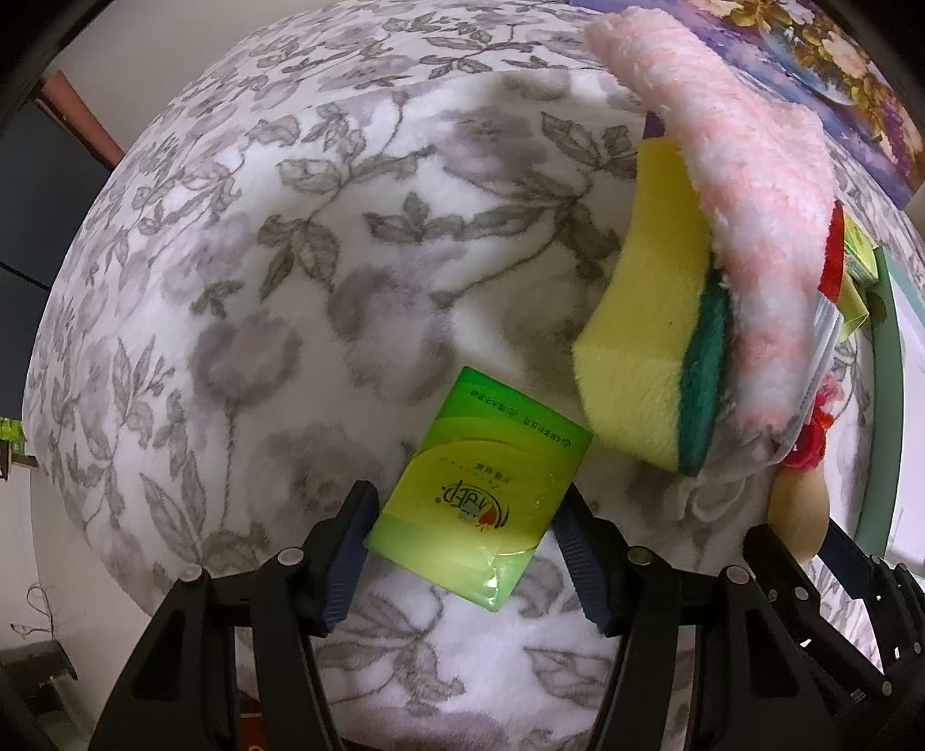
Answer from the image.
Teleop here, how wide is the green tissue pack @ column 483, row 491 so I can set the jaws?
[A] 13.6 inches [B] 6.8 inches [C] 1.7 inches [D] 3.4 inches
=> [C] 1.7 inches
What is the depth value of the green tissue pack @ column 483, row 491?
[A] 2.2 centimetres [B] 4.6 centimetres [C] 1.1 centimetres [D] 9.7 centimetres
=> [D] 9.7 centimetres
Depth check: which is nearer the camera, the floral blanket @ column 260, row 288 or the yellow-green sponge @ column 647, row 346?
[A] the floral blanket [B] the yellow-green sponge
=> [B] the yellow-green sponge
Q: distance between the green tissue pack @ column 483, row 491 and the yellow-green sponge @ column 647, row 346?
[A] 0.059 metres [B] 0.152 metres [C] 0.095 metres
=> [A] 0.059 metres
